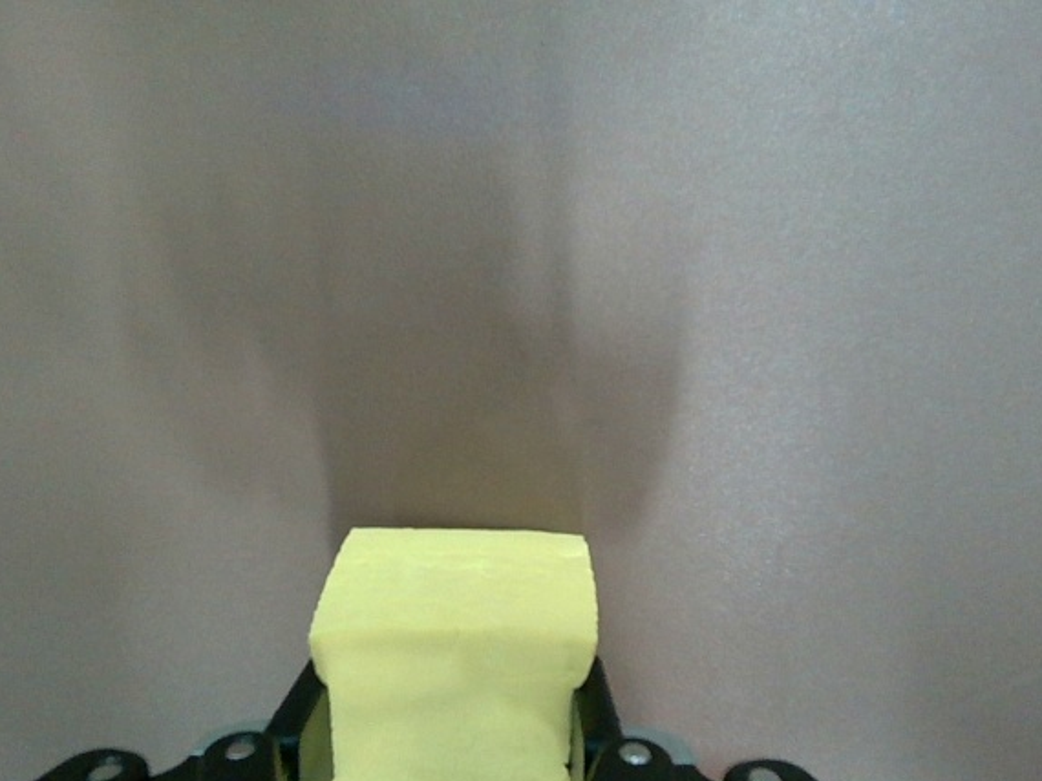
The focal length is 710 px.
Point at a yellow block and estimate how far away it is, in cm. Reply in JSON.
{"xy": [452, 639], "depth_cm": 13.6}
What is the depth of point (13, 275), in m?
0.192
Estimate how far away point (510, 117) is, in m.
0.166
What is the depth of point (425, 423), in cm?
18.7
